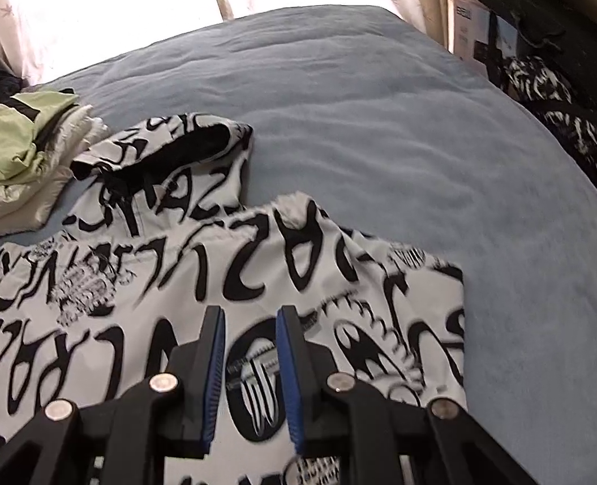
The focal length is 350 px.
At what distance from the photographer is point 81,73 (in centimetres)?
96.9

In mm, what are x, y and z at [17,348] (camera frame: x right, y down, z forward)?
(-285, 117, 260)

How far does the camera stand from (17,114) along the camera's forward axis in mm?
459

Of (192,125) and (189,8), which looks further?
(189,8)

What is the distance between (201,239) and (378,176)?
0.729 ft

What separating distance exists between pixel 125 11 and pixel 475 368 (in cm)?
144.2

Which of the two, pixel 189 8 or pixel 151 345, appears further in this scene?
pixel 189 8

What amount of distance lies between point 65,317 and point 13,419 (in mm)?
124

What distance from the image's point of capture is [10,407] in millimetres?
216

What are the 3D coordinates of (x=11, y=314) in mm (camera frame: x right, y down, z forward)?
(-328, 91, 294)

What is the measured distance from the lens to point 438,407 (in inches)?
2.82

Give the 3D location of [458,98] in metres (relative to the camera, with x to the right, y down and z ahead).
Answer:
(0.280, -0.236, 0.510)

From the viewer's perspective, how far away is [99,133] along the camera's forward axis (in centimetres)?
55.9

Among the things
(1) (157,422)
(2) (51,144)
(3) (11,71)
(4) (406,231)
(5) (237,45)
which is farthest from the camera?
(3) (11,71)

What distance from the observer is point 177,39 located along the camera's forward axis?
0.983m

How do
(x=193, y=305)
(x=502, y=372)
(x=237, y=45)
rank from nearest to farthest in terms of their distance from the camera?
(x=502, y=372), (x=193, y=305), (x=237, y=45)

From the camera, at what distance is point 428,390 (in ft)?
0.700

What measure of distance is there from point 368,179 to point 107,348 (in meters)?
0.336

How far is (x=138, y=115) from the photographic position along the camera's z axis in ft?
2.010

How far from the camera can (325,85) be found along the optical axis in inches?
23.12

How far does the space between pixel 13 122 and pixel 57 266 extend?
0.329 meters

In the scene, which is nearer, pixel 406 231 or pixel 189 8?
pixel 406 231

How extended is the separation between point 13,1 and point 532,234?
1.731 meters
